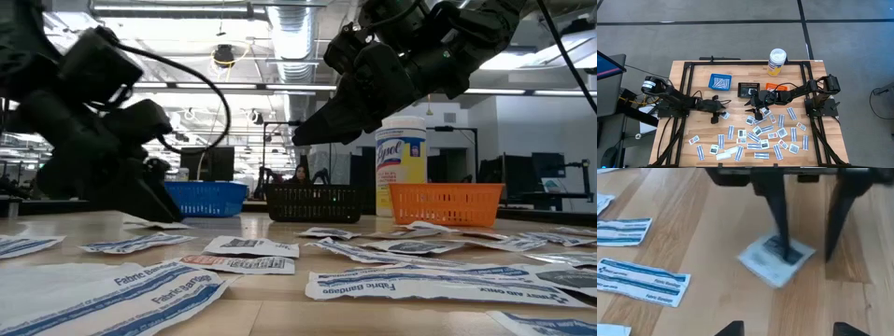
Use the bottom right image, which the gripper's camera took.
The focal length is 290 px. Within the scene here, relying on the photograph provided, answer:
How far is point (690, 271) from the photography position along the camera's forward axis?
0.269 meters

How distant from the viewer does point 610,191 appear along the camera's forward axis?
36.9 centimetres

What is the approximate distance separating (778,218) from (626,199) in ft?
0.639

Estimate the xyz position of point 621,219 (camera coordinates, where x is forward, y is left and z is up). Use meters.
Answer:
(0.327, 0.132, 0.034)

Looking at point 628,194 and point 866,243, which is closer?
point 866,243

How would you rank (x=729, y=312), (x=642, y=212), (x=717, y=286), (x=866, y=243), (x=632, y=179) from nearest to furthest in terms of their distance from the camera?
(x=729, y=312) → (x=717, y=286) → (x=866, y=243) → (x=642, y=212) → (x=632, y=179)

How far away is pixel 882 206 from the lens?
0.321 m

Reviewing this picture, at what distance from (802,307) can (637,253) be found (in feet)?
0.541

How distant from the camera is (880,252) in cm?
27.1

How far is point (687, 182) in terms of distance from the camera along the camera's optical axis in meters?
0.374

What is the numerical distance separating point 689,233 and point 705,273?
60 mm

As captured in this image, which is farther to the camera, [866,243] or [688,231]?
[688,231]

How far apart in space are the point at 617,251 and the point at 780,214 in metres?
0.162

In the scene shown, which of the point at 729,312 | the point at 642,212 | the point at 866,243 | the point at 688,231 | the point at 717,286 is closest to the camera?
the point at 729,312

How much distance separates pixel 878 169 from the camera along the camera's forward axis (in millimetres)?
236

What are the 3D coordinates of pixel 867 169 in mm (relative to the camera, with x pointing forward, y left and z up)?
(238, -98, 66)

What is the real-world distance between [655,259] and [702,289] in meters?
0.061

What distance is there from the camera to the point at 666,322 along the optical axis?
9.12 inches

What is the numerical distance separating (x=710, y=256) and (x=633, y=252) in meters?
0.076

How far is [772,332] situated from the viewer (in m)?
0.219

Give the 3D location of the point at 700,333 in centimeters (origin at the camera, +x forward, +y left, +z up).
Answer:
(22.2, 3.4, -6.2)

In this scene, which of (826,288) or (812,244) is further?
(812,244)

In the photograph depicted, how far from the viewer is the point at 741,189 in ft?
1.177
